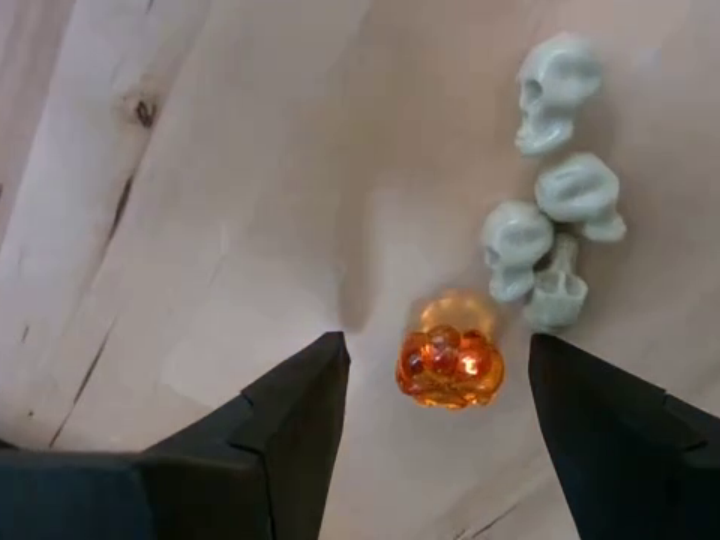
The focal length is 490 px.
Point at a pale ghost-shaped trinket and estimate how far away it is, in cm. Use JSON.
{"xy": [558, 75], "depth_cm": 8.1}
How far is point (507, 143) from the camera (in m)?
0.089
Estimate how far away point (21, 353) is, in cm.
12.0
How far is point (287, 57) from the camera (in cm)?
8.5
